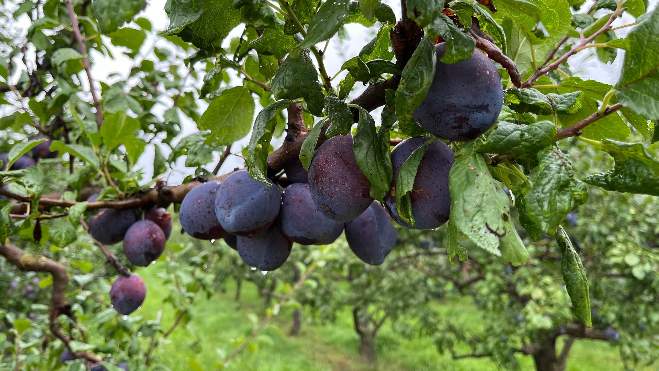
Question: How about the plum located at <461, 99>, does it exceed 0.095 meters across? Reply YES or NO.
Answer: NO

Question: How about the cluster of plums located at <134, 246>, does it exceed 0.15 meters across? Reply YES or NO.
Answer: NO

